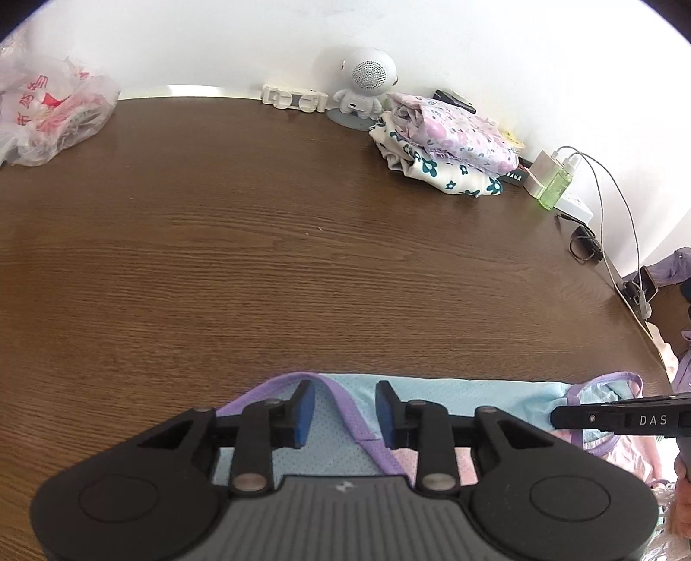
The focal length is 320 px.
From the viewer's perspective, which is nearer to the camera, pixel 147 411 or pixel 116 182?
pixel 147 411

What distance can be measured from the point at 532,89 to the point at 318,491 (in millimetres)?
691

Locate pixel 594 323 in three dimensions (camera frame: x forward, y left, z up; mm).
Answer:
(336, -334, -14)

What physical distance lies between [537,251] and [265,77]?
48.8cm

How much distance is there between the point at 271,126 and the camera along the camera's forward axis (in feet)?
1.210

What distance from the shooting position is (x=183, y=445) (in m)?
0.069

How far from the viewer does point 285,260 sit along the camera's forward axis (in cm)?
24.0

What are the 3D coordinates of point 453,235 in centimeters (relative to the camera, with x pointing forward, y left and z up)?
(32.9, -11.6, 8.4)

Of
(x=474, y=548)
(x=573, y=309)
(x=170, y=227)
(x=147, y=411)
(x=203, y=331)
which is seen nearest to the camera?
(x=474, y=548)

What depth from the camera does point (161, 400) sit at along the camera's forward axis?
15.6 centimetres

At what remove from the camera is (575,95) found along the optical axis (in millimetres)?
414

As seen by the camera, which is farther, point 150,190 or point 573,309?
point 573,309

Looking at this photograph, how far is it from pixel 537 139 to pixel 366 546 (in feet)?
2.436

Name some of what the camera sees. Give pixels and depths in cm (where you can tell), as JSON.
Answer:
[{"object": "brown wooden table", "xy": [259, 237], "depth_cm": 24.6}, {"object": "plastic bag", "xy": [48, 117]}, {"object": "white robot-shaped speaker", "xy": [367, 82], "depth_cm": 37.3}, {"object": "green bottle", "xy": [557, 181], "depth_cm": 46.2}]

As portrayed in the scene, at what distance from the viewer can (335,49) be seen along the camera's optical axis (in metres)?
0.375

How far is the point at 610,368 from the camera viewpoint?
0.967ft

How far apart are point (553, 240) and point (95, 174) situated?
0.621 m

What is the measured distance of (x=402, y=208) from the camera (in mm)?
329
